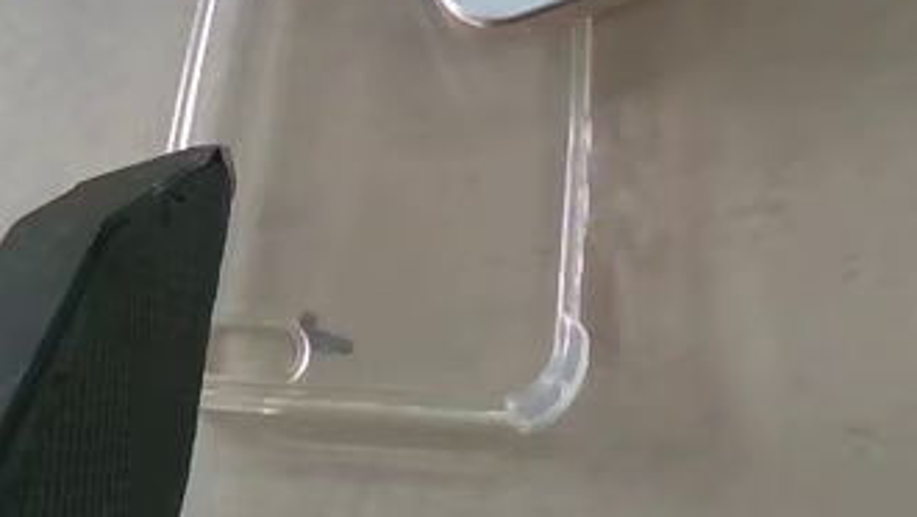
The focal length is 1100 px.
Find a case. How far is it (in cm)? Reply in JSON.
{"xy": [409, 145], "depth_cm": 16.1}
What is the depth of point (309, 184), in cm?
16.0
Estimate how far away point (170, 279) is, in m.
0.086
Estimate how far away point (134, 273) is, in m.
0.077
